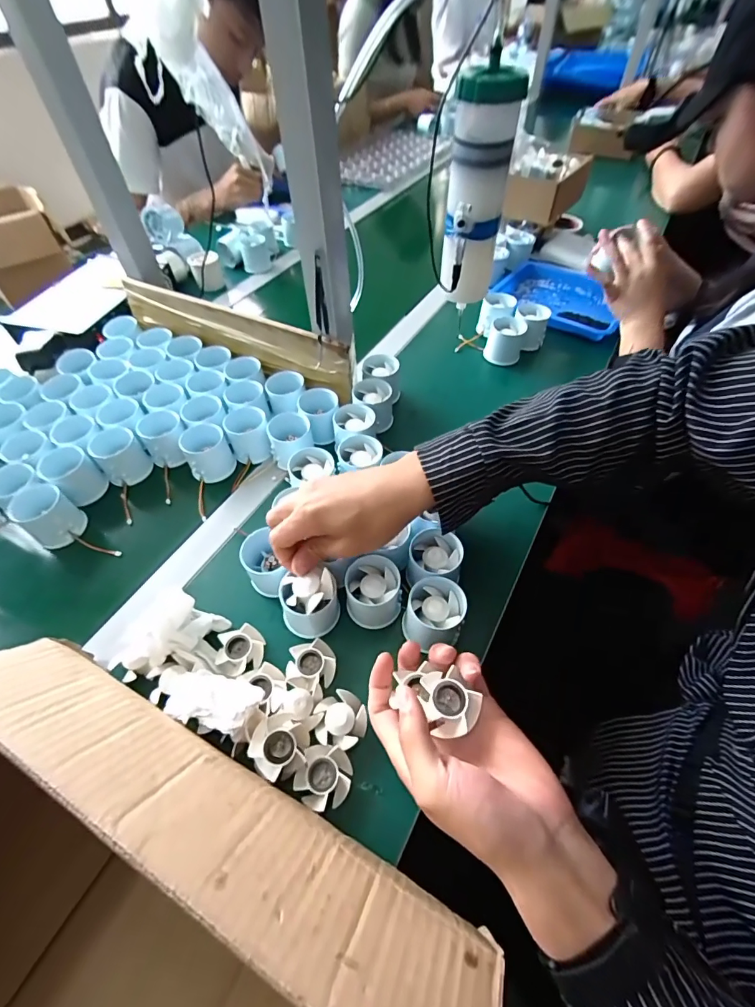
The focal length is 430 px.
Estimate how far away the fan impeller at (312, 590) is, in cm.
38.4
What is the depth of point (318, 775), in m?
0.33
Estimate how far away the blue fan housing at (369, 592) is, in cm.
41.2
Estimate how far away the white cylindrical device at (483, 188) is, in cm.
41.4
